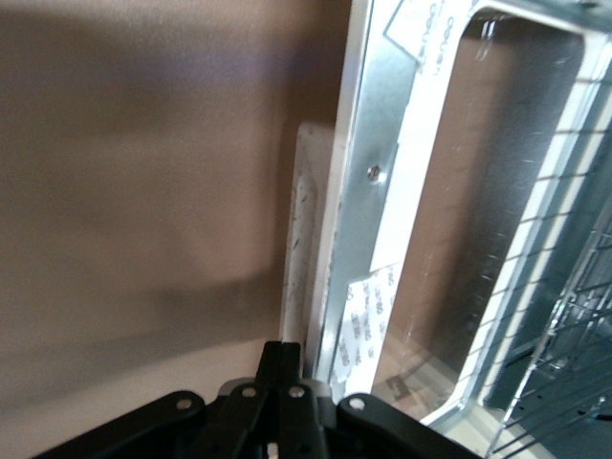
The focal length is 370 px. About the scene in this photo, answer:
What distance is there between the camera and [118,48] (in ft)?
0.360

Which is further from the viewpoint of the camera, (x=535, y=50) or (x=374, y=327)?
(x=535, y=50)

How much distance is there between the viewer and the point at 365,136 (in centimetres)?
10.8

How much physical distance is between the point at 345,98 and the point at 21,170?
100mm

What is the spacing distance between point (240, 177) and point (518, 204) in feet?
0.529

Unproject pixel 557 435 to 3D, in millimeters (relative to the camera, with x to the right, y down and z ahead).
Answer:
(180, 150, 267)

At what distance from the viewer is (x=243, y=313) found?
7.03 inches

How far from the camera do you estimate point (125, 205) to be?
13.0cm

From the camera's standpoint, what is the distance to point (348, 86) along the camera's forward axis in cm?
10.3

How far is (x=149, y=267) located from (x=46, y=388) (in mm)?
63

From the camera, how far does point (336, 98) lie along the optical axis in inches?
6.08

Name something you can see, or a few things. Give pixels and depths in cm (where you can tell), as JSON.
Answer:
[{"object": "printed sticker", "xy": [368, 315], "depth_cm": 14.0}, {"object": "silver-grey metal-framed oven door", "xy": [382, 172], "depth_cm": 11.6}, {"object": "dark glass window", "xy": [496, 190]}]

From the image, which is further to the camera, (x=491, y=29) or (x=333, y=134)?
(x=491, y=29)

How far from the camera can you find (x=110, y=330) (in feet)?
0.482

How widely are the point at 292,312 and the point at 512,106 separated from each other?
0.164 m

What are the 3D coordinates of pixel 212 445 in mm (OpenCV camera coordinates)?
(-21, 46, 77)

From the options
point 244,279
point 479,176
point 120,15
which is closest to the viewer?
point 120,15

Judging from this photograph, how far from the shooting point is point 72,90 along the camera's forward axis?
4.27 inches
